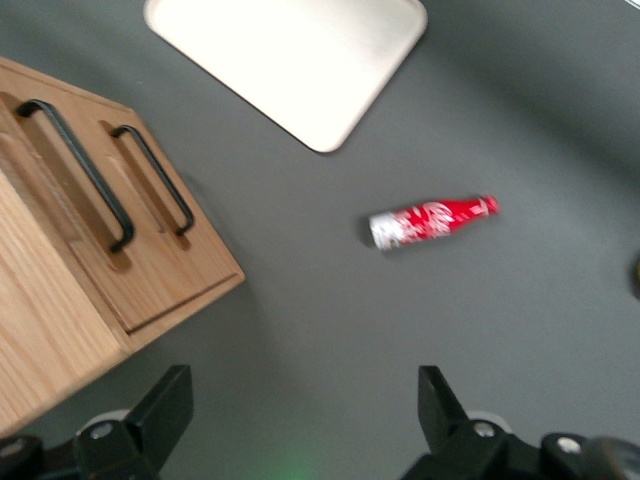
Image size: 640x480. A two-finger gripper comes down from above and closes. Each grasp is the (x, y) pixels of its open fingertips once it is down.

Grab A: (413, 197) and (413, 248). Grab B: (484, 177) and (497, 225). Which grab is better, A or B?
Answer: A

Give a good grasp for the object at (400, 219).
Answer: [[427, 196], [436, 241]]

